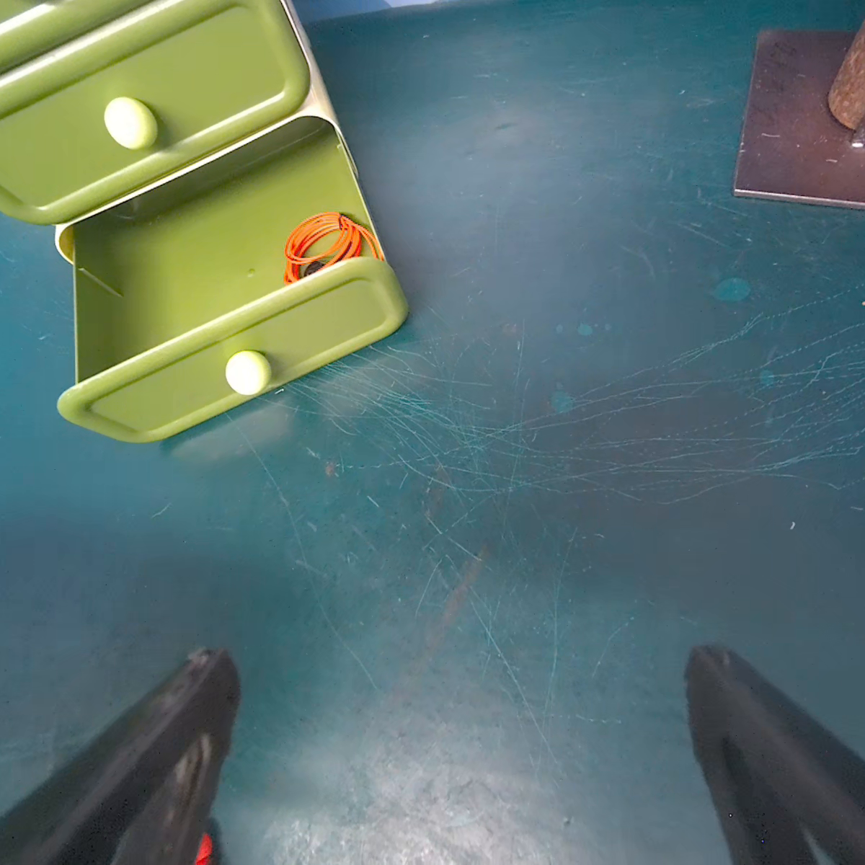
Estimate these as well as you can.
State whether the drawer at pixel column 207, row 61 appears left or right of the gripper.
Easy: left.

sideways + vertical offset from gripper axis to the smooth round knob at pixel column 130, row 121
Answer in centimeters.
Move the gripper 17.5 centimeters to the left and 10.2 centimeters up.

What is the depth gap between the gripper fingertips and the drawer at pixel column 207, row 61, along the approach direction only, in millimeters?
Roughly 246 millimeters.

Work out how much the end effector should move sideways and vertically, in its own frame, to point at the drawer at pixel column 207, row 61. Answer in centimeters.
Aligning the claw with the drawer at pixel column 207, row 61 in the end effector's frame takes 13.2 centimeters to the left and 12.9 centimeters up.

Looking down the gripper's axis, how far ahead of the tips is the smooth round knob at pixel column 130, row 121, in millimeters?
235 millimeters more.

